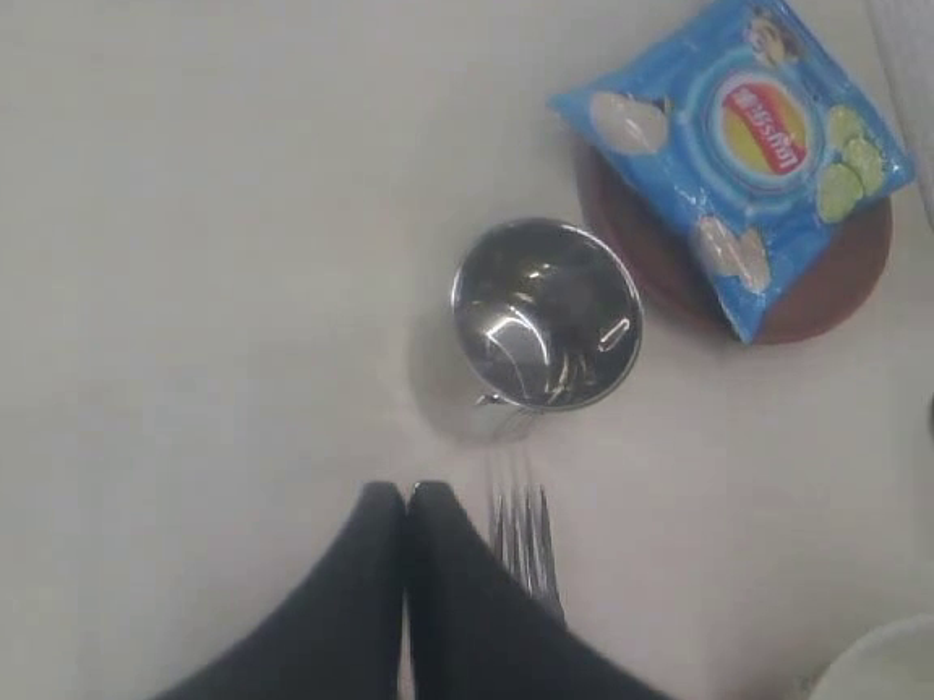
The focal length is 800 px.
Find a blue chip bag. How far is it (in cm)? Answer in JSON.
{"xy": [736, 127], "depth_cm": 35.1}
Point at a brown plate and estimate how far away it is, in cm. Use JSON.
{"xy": [842, 277], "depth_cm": 37.6}
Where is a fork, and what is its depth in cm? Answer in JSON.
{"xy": [521, 529], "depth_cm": 32.4}
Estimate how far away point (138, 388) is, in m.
0.315
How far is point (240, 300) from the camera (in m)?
0.333
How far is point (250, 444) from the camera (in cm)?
31.6
